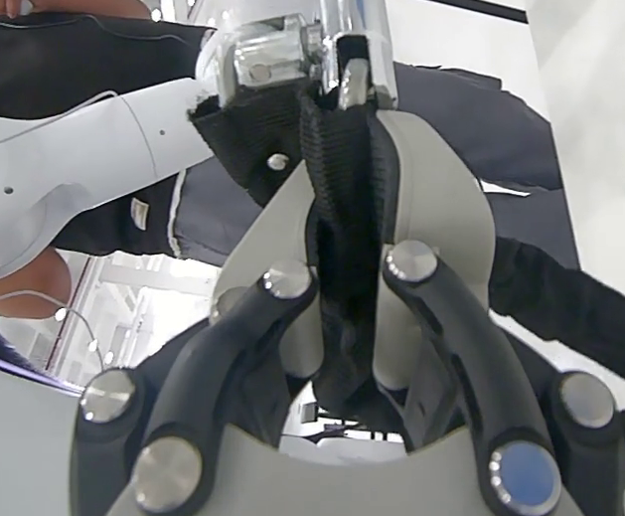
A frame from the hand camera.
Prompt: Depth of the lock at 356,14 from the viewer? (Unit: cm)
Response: 11.0 centimetres

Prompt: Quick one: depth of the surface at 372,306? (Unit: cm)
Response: 11.5 centimetres

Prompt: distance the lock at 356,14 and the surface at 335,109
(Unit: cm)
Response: 2.8 centimetres

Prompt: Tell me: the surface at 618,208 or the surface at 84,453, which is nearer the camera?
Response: the surface at 84,453

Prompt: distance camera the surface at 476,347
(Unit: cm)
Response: 7.3 centimetres

